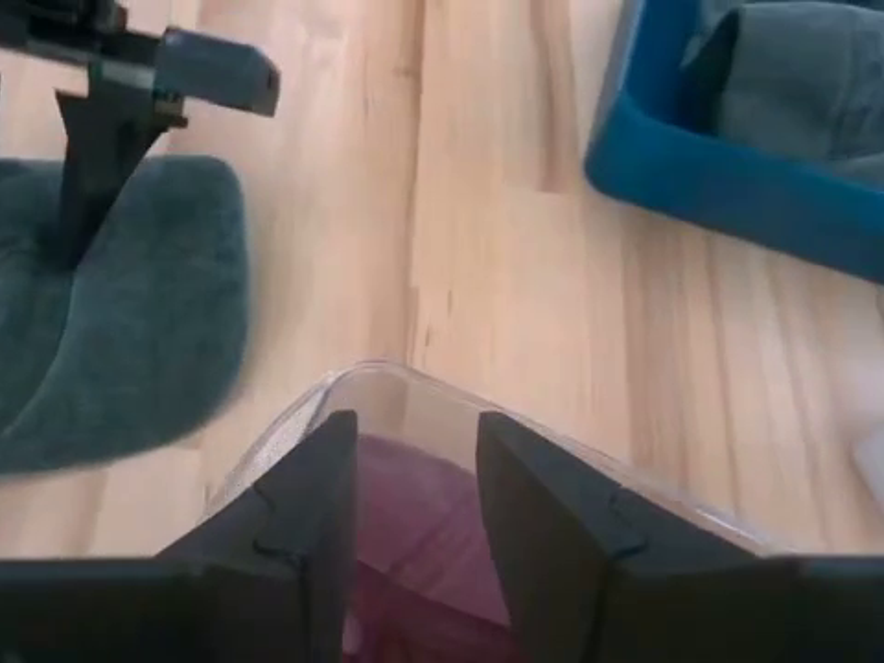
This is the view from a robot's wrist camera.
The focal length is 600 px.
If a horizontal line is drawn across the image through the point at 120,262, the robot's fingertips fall below it.
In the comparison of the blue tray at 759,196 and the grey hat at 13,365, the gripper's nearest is the grey hat.
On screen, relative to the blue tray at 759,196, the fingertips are lower.
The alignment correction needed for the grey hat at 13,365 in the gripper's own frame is 16.2 cm to the left and 4.6 cm down.
